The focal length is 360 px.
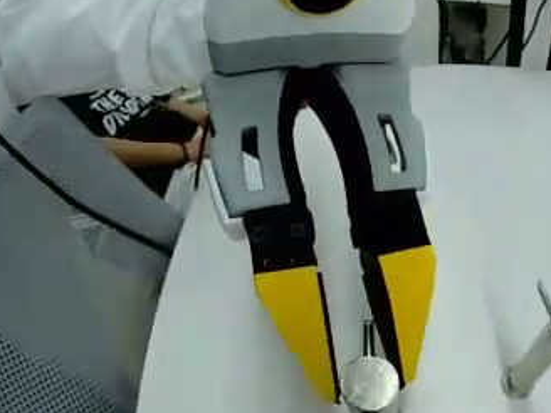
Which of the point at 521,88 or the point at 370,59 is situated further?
the point at 521,88

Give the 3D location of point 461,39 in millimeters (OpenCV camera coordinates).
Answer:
(1065, -1118, 1859)

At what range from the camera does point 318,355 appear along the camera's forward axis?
0.341ft

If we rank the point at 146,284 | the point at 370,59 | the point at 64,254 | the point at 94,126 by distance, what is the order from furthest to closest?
the point at 94,126 > the point at 146,284 > the point at 64,254 > the point at 370,59

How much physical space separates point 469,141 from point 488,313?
18.2 cm

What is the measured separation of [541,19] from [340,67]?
6.194 feet

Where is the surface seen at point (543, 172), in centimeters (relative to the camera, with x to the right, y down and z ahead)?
(22.0, -4.1, 24.0)

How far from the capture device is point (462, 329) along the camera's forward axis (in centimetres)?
16.4

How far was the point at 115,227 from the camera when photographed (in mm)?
255

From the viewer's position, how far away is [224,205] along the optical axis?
122 millimetres

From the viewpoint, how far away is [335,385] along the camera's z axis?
10.3cm

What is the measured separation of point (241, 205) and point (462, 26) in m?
2.323

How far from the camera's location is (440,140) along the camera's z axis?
29.7 cm

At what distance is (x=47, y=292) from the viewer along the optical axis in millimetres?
198

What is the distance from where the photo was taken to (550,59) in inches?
49.43

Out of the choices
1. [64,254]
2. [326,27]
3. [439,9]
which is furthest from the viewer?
[439,9]

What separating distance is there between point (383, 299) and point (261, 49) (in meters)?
0.100

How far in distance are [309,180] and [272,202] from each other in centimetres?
17.7

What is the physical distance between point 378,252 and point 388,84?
7.2 cm

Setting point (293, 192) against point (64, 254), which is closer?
point (293, 192)

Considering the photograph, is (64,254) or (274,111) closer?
(274,111)

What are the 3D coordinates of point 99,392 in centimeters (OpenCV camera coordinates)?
(-12.7, 11.4, 19.8)

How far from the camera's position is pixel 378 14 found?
0.112 metres
